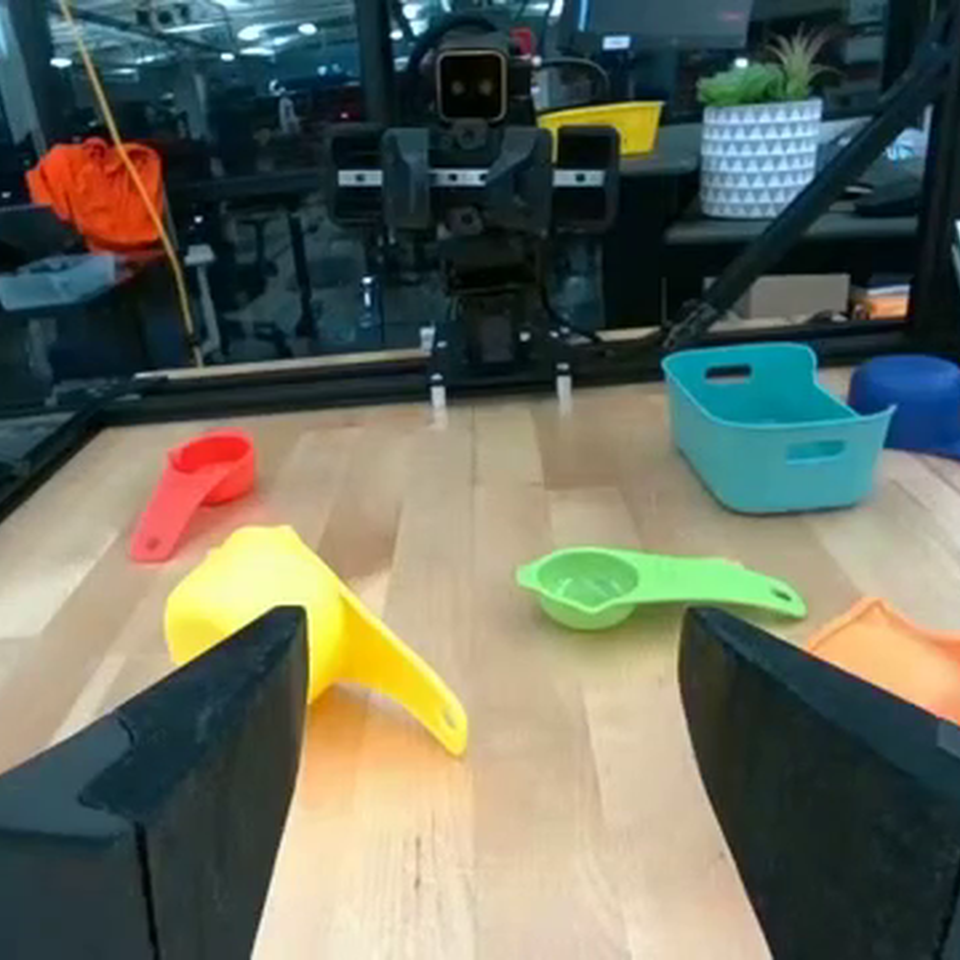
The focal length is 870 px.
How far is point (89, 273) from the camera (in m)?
2.043
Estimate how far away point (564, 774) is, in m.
0.329
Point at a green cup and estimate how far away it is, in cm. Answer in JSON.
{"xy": [644, 580], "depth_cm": 41.5}
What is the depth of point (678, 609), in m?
0.424
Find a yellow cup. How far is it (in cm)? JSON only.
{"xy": [249, 582], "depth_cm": 34.6}
